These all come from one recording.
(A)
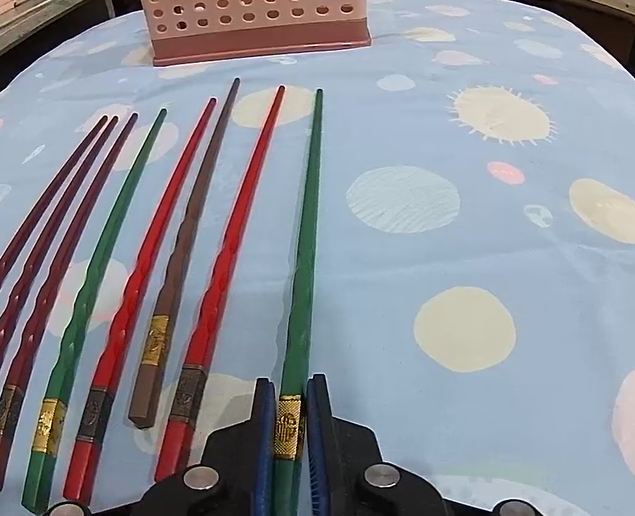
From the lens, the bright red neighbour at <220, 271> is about 16.2 centimetres away.
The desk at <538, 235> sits 16.8 centimetres from the camera.
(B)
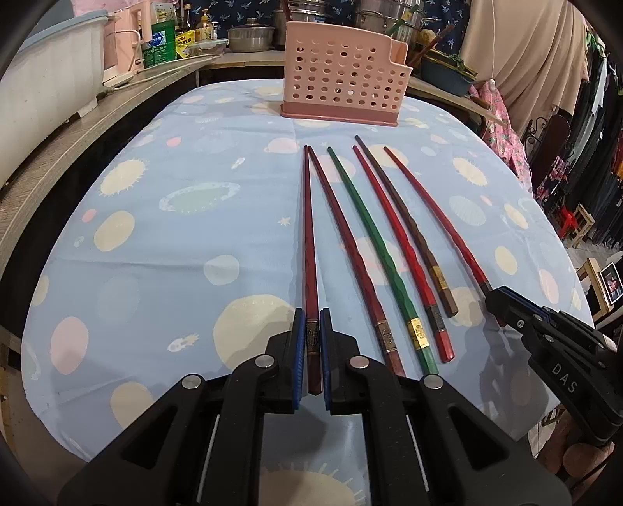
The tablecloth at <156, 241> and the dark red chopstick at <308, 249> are 11.9 centimetres apart.
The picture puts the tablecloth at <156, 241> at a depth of 15.7 centimetres.
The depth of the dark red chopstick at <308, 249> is 16.3 centimetres.
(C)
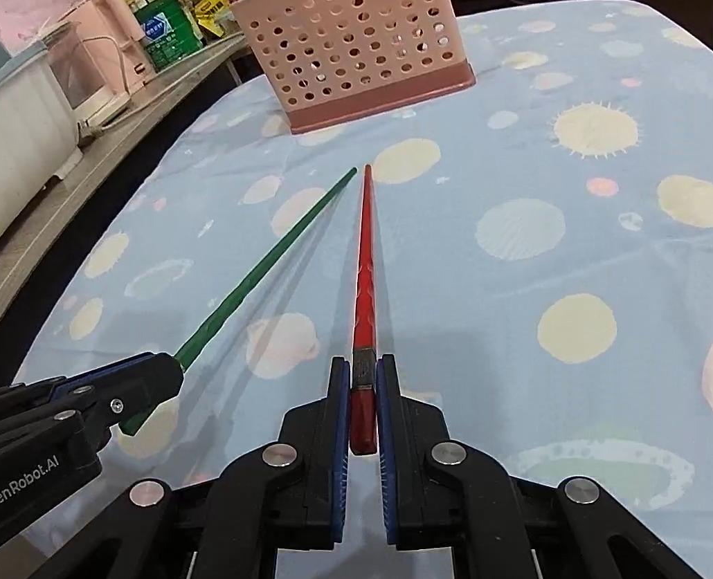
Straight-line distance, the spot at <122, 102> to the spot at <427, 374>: 70.6 centimetres.
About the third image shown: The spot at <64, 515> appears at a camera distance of 19.4 centimetres.
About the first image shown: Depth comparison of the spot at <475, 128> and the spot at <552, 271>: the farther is the spot at <475, 128>.
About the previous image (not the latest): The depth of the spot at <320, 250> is 16.8 centimetres.
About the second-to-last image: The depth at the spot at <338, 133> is 28.1 centimetres.
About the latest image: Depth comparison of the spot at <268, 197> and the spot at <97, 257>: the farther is the spot at <97, 257>.
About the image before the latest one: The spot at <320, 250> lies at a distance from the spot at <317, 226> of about 2.2 centimetres.
